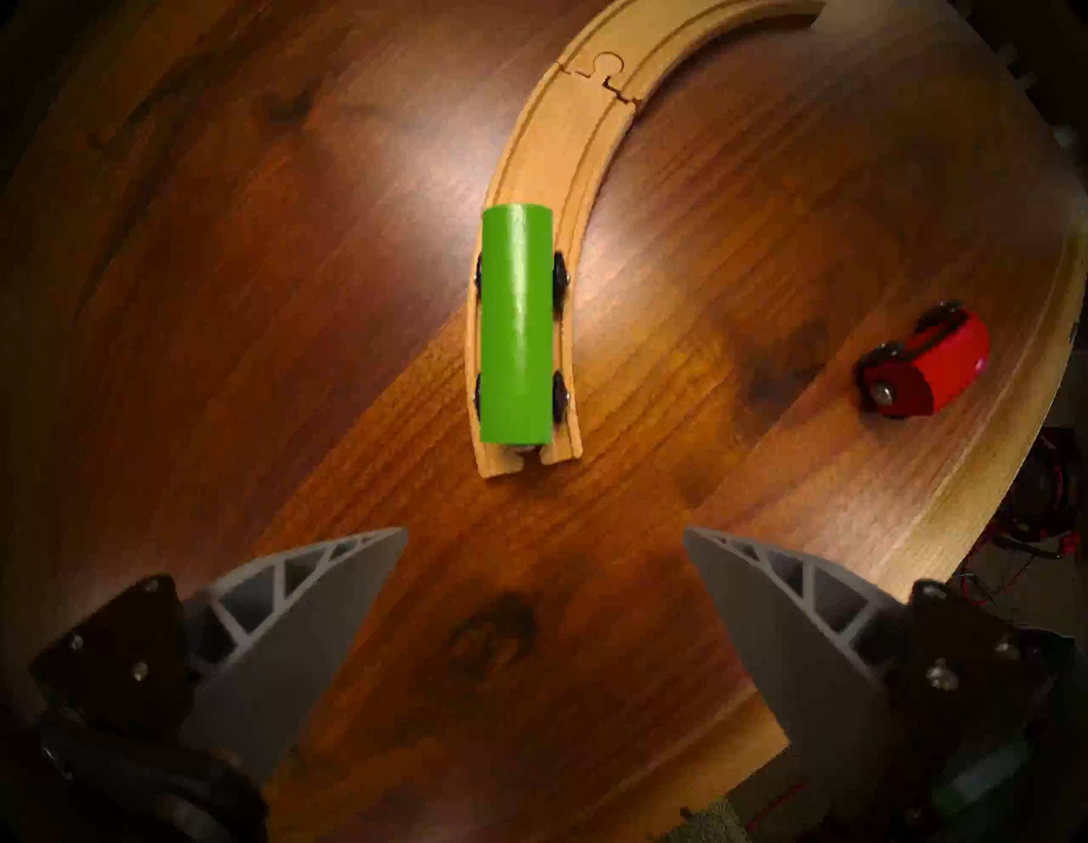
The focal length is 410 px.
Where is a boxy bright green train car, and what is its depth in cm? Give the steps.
Location: (519, 267)
Edge pixels: (521, 204), (521, 447)
Span in the image = 447 - 204 = 243 px
True span: about 7.1 cm
Distance = focal length * true span / span in the image = 410 * 7.1 / 243 = 12.0 cm
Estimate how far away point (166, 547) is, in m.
0.169
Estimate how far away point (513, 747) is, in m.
0.171
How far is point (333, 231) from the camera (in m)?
0.163
